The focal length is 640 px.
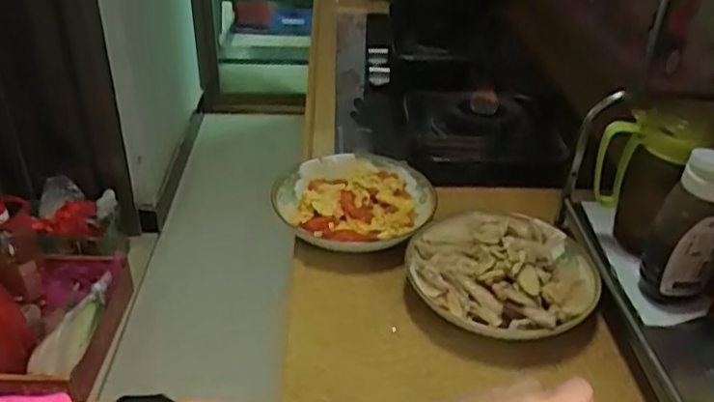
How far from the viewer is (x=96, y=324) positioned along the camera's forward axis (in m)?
1.61

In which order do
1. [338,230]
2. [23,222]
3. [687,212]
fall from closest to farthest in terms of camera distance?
[687,212] < [338,230] < [23,222]

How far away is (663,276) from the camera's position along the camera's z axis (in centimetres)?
63.2

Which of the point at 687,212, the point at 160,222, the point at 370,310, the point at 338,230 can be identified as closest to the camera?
the point at 687,212

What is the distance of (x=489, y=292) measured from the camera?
657 mm

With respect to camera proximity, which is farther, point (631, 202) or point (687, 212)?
point (631, 202)

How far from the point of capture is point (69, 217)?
176.5cm

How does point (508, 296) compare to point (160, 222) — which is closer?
point (508, 296)

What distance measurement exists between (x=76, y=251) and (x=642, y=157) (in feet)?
4.91

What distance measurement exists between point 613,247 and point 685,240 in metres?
0.13

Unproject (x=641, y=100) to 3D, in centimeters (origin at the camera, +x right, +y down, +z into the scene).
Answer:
(31.8, -11.2, 72.1)

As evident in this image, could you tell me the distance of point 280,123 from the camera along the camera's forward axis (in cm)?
261.3

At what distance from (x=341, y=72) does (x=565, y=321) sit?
68.27 inches

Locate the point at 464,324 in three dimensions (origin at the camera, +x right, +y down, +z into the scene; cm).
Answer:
(10.5, 12.0, 63.0)

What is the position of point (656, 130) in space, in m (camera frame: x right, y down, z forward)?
(0.312, -0.073, 0.671)

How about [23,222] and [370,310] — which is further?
[23,222]

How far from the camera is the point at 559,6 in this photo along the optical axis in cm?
128.4

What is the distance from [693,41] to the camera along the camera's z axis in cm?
98.1

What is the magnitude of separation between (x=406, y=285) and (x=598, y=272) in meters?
0.20

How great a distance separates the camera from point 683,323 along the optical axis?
62.8 cm

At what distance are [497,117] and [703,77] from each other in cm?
29.0

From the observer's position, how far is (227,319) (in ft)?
5.79

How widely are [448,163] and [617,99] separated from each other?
0.26 m
